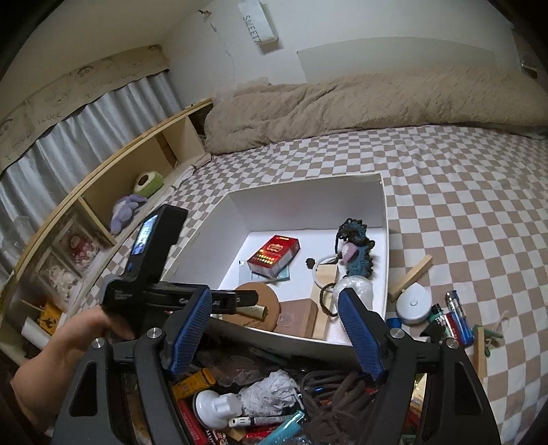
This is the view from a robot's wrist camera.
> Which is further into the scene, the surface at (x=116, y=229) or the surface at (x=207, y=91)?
the surface at (x=207, y=91)
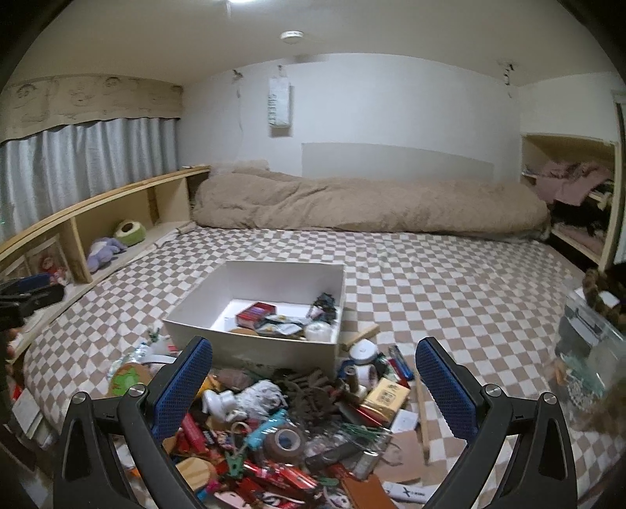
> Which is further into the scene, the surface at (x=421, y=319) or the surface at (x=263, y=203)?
the surface at (x=263, y=203)
